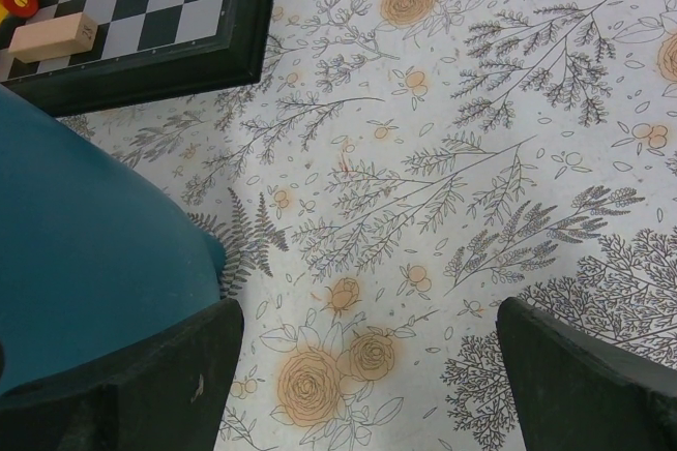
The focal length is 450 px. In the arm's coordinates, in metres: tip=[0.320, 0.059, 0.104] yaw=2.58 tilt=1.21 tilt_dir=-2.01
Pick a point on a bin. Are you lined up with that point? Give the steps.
Bin: at (42, 228)
Where the gripper would land if lowered vertically: (432, 343)
Error right in the image ~ -0.114 m
Error up in the image ~ 0.031 m
Image right, in the arm's axes = (cos(yaw), sin(yaw)) = (cos(2.58), sin(2.58)) = (-0.846, 0.533)
Image up, in the arm's axes = (-sin(yaw), cos(yaw)) = (-0.533, -0.846)
Move = error right * image right + error up * image up = -0.114 * (-0.846, 0.533) + 0.031 * (-0.533, -0.846) = (0.080, -0.087) m
Goal = tip + move = (0.320, 0.059) + (0.080, -0.087) = (0.400, -0.028) m
Length of the move = sqrt(0.080**2 + (-0.087)**2) = 0.118 m
Lined up (within 0.02 m)? 0.118 >= 0.02, so no
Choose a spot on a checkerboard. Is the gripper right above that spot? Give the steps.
Checkerboard: at (136, 41)
Where the gripper would land if lowered vertically: (432, 343)
Error right in the image ~ -0.206 m
Error up in the image ~ 0.228 m
Image right, in the arm's axes = (cos(yaw), sin(yaw)) = (cos(2.58), sin(2.58)) = (-0.846, 0.533)
Image up, in the arm's axes = (-sin(yaw), cos(yaw)) = (-0.533, -0.846)
Move = error right * image right + error up * image up = -0.206 * (-0.846, 0.533) + 0.228 * (-0.533, -0.846) = (0.053, -0.303) m
Goal = tip + move = (0.320, 0.059) + (0.053, -0.303) = (0.373, -0.244) m
Length of the move = sqrt(0.053**2 + (-0.303)**2) = 0.308 m
Lined up (within 0.02 m)? 0.308 >= 0.02, so no
